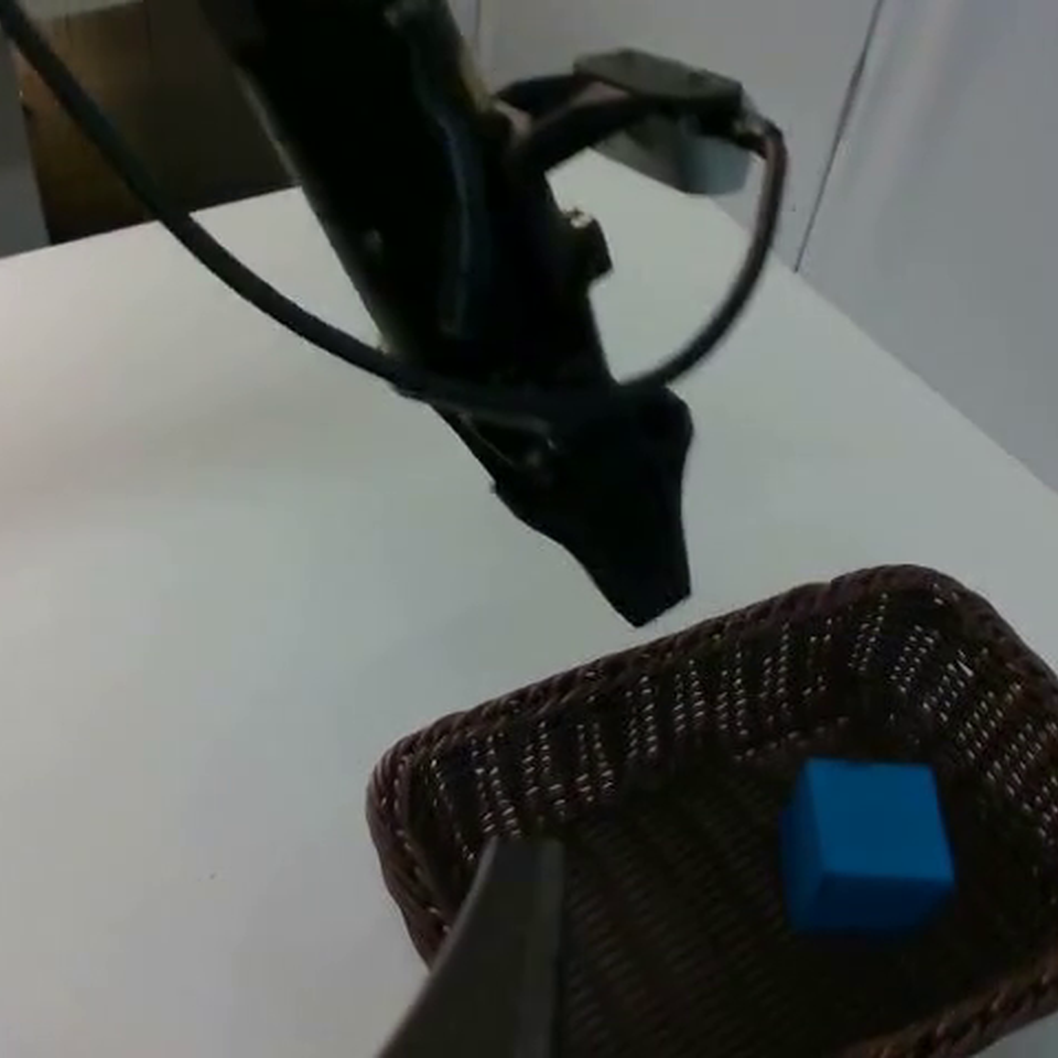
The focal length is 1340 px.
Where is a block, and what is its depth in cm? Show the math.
Pixel: (869, 851)
Endpoints: (868, 763), (868, 937)
Size in the image = 937 - 763 = 174 px
Actual size: about 7.1 cm
Depth = focal length * actual size / size in the image = 1340 * 7.1 / 174 = 54.7 cm
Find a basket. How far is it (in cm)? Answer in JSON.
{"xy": [470, 761], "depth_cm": 52.9}
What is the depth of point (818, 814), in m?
0.516
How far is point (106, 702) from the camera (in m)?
0.596
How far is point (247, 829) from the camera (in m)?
0.562
